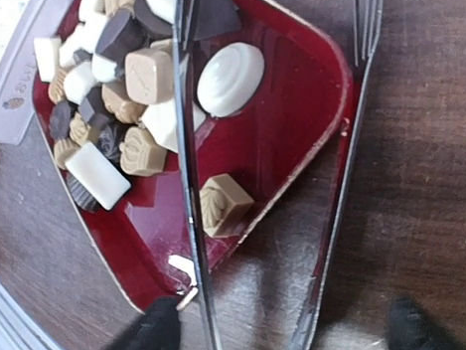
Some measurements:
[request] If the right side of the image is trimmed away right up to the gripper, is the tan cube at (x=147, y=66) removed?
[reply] no
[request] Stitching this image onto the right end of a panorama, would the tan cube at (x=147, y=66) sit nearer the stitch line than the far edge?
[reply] yes
